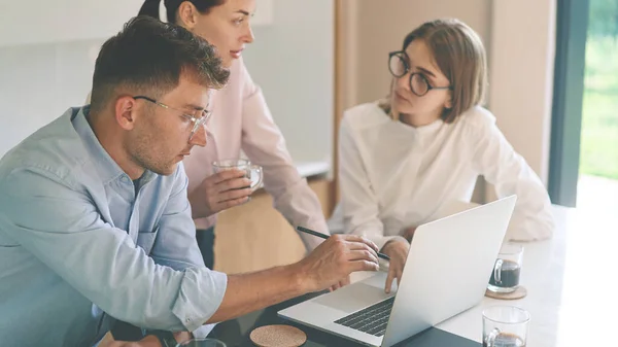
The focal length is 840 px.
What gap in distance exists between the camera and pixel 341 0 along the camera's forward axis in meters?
3.34

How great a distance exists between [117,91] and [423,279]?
0.68 meters

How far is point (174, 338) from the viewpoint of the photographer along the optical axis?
64.2 inches

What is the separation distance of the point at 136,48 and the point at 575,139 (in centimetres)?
196

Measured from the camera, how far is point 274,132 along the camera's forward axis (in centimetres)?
240

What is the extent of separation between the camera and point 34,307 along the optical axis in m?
1.59

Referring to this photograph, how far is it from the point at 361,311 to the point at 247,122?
2.65 ft

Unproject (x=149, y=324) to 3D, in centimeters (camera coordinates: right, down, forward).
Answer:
(-28, 27, 149)

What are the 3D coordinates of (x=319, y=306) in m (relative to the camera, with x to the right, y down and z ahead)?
(0.02, 0.28, 1.78)

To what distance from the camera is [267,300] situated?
1.57 meters

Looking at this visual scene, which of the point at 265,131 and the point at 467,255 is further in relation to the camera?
the point at 265,131

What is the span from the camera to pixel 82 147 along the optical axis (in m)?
1.55

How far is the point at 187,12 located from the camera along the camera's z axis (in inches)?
82.2

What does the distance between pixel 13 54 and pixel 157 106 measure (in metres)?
1.09

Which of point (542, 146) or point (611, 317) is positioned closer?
point (611, 317)

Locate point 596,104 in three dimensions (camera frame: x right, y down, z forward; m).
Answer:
(1.04, -0.25, 3.04)

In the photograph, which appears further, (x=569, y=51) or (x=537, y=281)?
(x=569, y=51)

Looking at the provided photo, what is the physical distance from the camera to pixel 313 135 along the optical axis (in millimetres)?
3279

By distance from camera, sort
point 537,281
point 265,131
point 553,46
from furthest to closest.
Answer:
point 553,46 → point 265,131 → point 537,281

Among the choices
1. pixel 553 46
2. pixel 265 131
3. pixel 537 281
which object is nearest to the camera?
pixel 537 281

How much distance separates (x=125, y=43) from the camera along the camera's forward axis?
1.57 meters

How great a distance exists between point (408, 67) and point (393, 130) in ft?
0.70

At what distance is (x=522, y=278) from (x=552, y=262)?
0.17 meters
